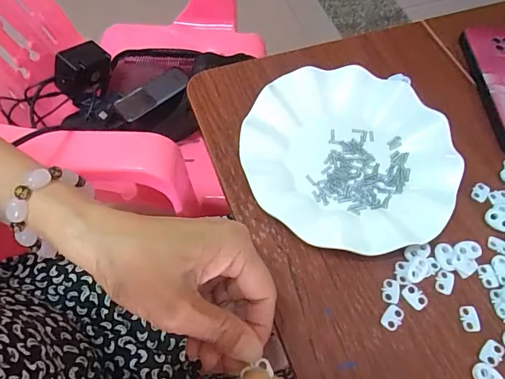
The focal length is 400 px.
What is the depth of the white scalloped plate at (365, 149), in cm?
35.9
